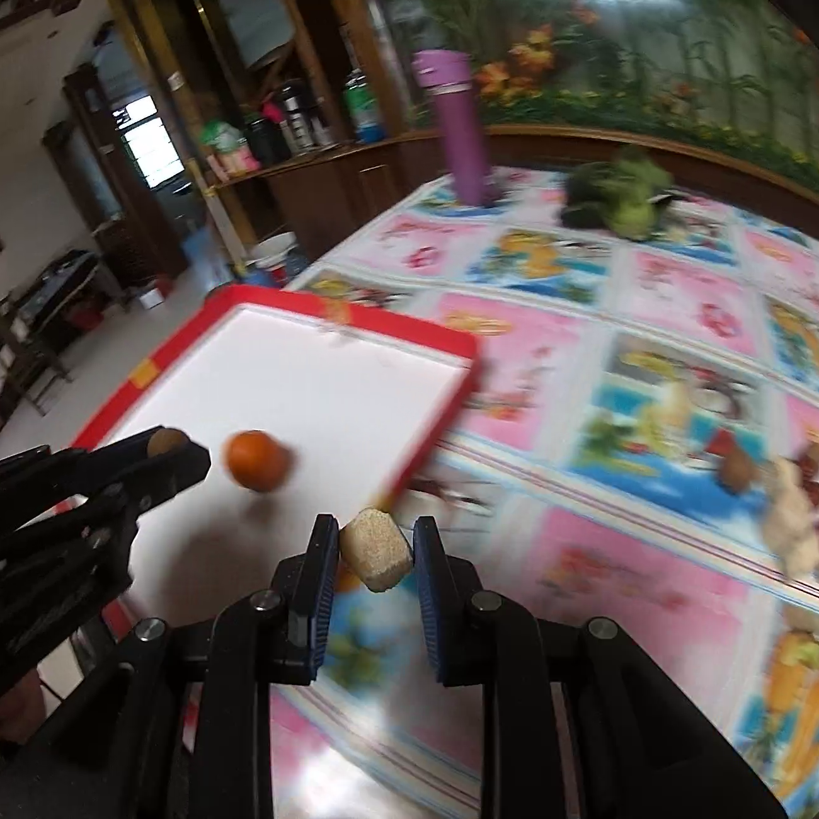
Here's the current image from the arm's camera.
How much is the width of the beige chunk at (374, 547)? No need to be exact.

Around 2 cm across.

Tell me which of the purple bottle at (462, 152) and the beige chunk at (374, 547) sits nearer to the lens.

That's the beige chunk.

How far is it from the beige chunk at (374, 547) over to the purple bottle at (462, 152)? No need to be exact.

The distance is about 46 cm.

